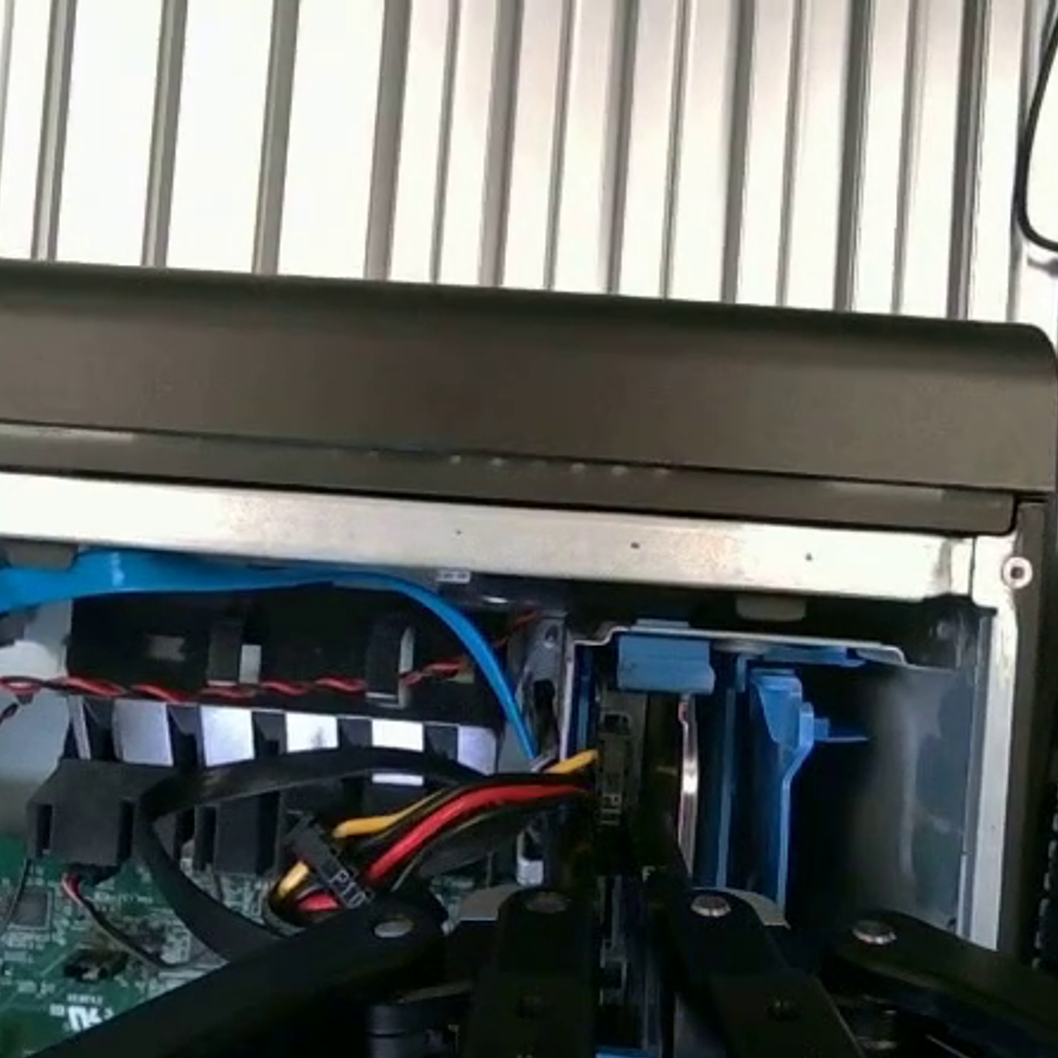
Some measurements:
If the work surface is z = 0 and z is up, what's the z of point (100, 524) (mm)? 169
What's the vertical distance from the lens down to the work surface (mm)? 319
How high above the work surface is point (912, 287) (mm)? 0
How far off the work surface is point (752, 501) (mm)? 169
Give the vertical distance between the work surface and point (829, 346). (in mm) 169
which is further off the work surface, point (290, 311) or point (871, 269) point (290, 311)
